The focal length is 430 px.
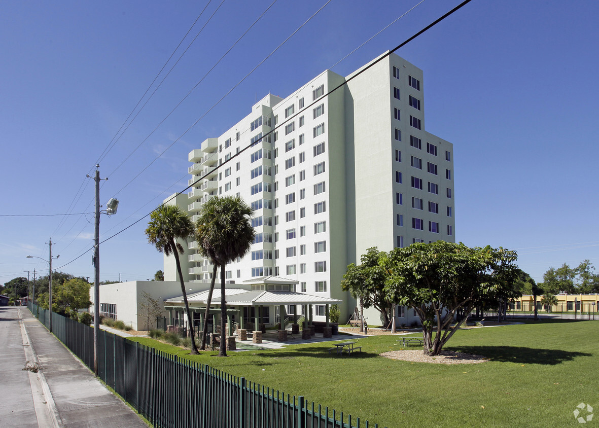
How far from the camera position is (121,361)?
538 inches

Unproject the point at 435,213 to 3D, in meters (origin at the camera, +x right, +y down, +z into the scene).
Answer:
(16.73, -0.03, 52.62)

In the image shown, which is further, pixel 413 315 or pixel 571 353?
pixel 413 315

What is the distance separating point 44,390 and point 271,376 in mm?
7956

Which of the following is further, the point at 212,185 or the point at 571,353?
the point at 212,185

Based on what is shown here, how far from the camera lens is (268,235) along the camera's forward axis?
59188 mm

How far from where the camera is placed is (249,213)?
24.2 metres

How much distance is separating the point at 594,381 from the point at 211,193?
70.1 metres

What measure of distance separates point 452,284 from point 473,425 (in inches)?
395

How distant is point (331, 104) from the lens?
51.8 metres

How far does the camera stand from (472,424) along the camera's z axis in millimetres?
9633

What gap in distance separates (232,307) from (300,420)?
3672 centimetres

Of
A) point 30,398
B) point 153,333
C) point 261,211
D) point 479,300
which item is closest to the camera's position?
point 30,398

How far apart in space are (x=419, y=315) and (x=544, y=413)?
10.5m

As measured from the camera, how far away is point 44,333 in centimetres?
4047

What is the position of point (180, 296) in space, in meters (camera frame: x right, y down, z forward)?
(-11.58, 8.05, 41.53)

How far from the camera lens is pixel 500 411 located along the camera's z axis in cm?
1052

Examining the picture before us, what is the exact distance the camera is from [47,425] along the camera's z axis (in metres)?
10.9

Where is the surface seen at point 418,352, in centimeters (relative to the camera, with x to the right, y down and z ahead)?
(606, 703, 2175)

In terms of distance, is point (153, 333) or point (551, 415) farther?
point (153, 333)

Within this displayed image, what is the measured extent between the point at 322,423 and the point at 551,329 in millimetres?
37163

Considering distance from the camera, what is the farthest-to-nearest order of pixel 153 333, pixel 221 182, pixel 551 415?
pixel 221 182 → pixel 153 333 → pixel 551 415

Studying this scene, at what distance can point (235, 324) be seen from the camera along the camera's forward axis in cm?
3662
